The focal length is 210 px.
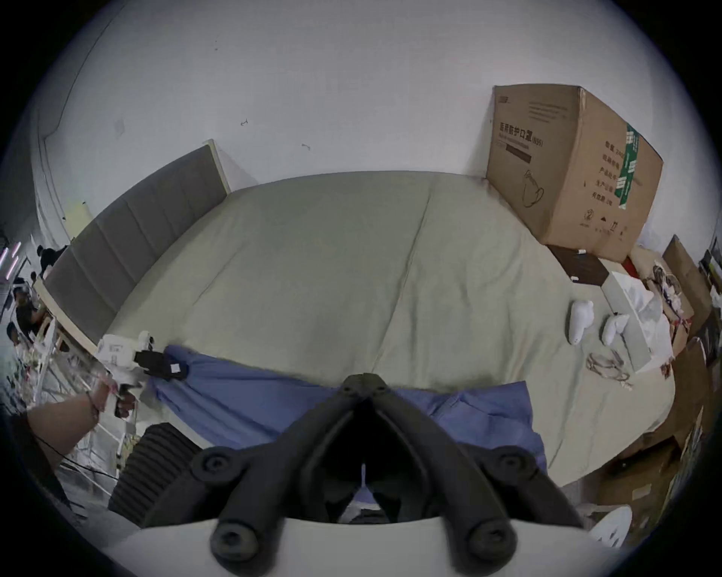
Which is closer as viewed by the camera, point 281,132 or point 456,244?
point 456,244

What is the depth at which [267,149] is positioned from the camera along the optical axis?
933mm

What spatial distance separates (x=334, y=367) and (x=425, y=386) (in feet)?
0.46

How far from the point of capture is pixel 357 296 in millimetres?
410

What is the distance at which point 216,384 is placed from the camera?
0.28 meters

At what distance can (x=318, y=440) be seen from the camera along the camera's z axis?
0.192 feet

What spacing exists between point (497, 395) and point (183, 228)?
1.30 m

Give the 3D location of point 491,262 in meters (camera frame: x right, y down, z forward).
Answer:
(0.308, -0.062, 0.442)

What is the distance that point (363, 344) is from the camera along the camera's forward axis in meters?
0.34

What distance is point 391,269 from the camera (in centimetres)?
45.3

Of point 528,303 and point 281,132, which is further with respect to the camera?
point 281,132

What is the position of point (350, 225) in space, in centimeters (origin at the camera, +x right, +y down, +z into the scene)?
(-3.0, -18.4, 59.8)

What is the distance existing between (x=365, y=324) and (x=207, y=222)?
938 millimetres

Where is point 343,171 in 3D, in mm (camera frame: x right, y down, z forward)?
(-90, -616, 1010)

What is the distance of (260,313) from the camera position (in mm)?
402

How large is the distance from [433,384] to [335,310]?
0.701 feet

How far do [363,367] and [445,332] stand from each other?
0.485ft

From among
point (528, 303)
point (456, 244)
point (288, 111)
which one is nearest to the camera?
point (528, 303)

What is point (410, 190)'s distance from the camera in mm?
754

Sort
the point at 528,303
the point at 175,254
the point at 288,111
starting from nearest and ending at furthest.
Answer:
the point at 528,303
the point at 175,254
the point at 288,111

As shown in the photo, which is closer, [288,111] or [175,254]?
[175,254]

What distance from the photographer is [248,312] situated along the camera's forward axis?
40.7cm

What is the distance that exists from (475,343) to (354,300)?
23.1 centimetres
